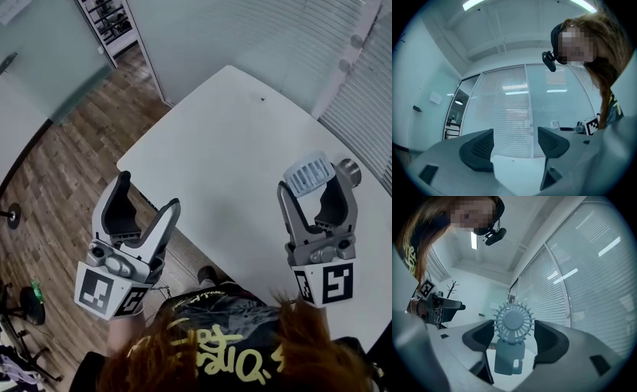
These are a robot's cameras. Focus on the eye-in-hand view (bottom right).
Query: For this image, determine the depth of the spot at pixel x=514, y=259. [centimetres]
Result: 232.1 cm
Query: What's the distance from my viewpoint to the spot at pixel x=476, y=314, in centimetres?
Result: 159.5 cm
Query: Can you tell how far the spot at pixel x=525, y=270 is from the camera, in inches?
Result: 55.2 in
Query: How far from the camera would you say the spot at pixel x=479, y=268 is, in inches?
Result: 89.8 in
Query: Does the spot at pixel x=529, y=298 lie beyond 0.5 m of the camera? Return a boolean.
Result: True
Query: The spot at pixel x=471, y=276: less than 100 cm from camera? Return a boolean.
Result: False
